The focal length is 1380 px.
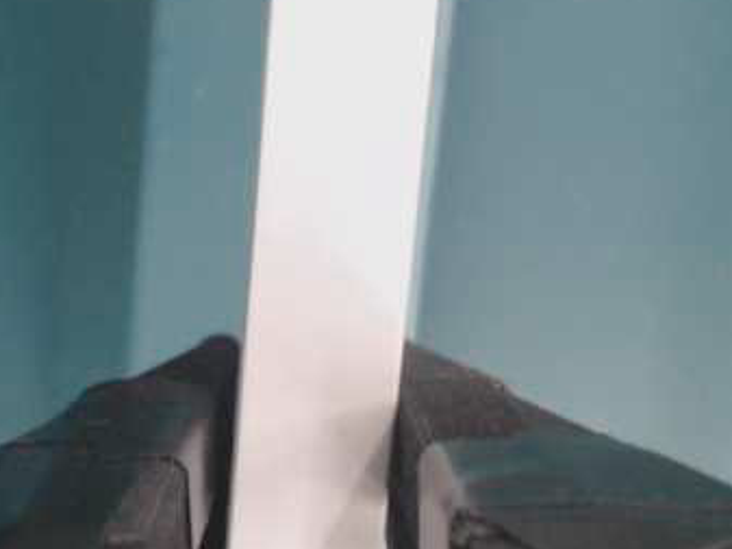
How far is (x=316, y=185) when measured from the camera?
12.3 cm

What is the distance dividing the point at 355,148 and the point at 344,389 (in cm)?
2.2

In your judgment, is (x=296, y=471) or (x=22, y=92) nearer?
(x=296, y=471)

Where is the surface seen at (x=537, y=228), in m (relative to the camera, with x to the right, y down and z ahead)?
(0.033, -0.009, 0.265)

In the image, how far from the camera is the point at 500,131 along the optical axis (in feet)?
0.858

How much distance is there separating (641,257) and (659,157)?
1.9 centimetres

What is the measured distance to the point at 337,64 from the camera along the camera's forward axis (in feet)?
0.396

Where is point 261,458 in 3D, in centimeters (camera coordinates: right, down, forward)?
(-1.0, 1.7, 12.9)

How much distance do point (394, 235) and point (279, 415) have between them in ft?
0.066

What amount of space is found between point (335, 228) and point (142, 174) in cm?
13.8

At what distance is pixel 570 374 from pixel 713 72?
6.3 cm

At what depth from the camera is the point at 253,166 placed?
257 millimetres

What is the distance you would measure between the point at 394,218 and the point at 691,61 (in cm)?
15.4

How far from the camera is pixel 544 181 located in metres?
0.264

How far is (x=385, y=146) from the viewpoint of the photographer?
0.122 metres

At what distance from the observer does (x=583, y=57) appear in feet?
0.854

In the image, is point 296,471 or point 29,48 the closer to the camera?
point 296,471

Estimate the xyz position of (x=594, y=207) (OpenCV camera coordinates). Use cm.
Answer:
(4.3, -1.3, 26.5)

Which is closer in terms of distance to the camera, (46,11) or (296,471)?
(296,471)

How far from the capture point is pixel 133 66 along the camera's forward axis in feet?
0.827

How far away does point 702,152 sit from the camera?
26.5cm
